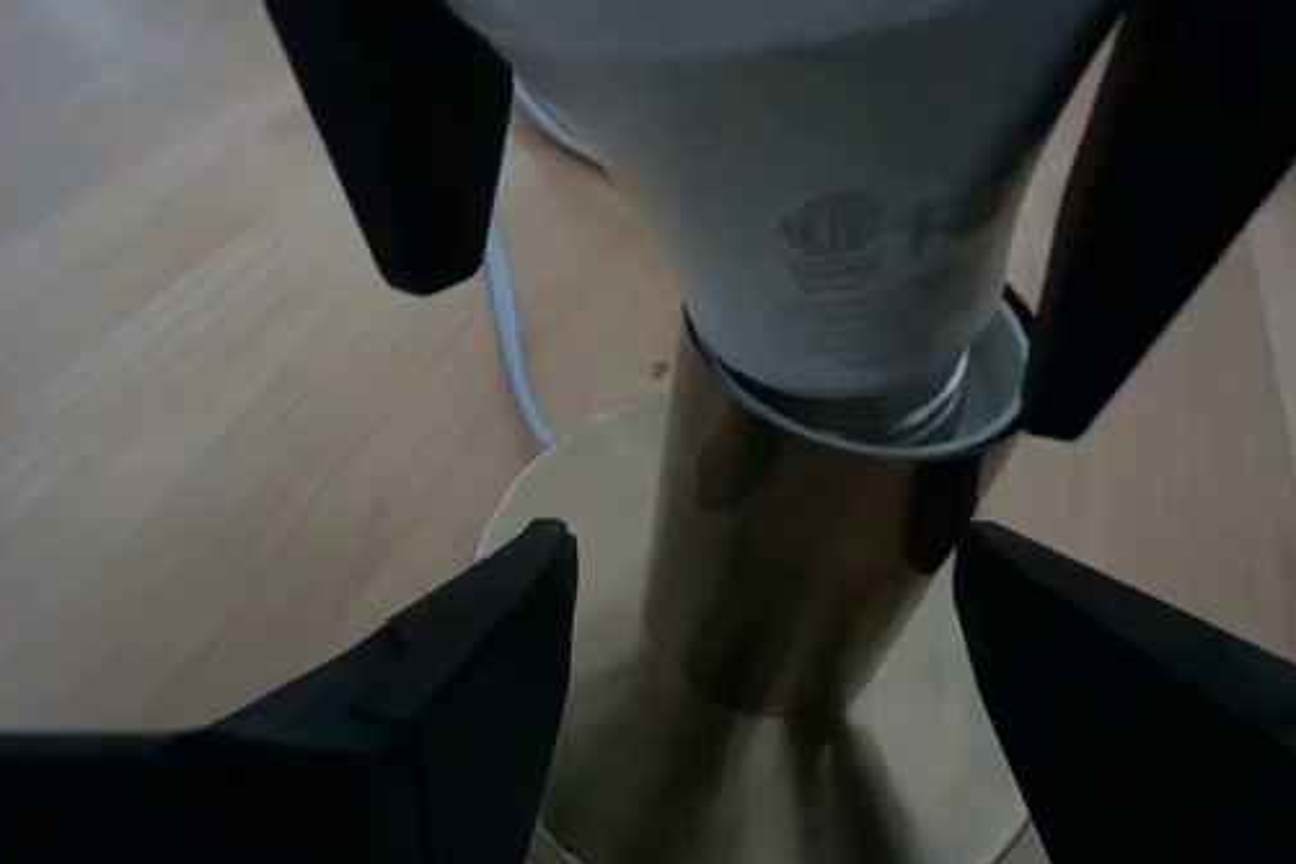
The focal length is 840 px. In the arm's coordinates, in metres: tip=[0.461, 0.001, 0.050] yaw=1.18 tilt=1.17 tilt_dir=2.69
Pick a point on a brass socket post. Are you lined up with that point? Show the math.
Brass socket post: pixel (800, 560)
Going straight down, the gripper lands at: (739, 631)
Gap right in the picture ~ 0.001 m
Gap up in the picture ~ -0.008 m (as if seen from straight overhead; perspective puts the point's pixel above the landing spot)
Picture right, in the arm's axes = (cos(yaw), sin(yaw)) = (cos(1.18), sin(1.18)) = (0.381, 0.925)
Picture up, in the arm's axes = (-sin(yaw), cos(yaw)) = (-0.925, 0.381)
Move = gap right * picture right + gap up * picture up = 0.001 * (0.381, 0.925) + (-0.008) * (-0.925, 0.381) = (0.008, -0.002) m
Target = tip + move = (0.461, 0.001) + (0.008, -0.002) = (0.469, -0.001) m
Length of the move = sqrt(0.008**2 + (-0.002)**2) = 0.008 m
Lined up (within 0.02 m)? 0.008 < 0.02, so yes
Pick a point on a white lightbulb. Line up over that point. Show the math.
White lightbulb: pixel (810, 120)
Going straight down, the gripper lands at: (739, 631)
Gap right in the picture ~ -0.013 m (as if seen from straight overhead; perspective puts the point's pixel right of the landing spot)
Gap up in the picture ~ -0.019 m (as if seen from straight overhead; perspective puts the point's pixel above the landing spot)
Picture right, in the arm's axes = (cos(yaw), sin(yaw)) = (cos(1.18), sin(1.18)) = (0.381, 0.925)
Picture up, in the arm's axes = (-sin(yaw), cos(yaw)) = (-0.925, 0.381)
Move = gap right * picture right + gap up * picture up = -0.013 * (0.381, 0.925) + (-0.019) * (-0.925, 0.381) = (0.013, -0.019) m
Target = tip + move = (0.461, 0.001) + (0.013, -0.019) = (0.474, -0.018) m
Length of the move = sqrt(0.013**2 + (-0.019)**2) = 0.023 m
Lined up before moving (within 0.02 m)? 0.023 >= 0.02, so no
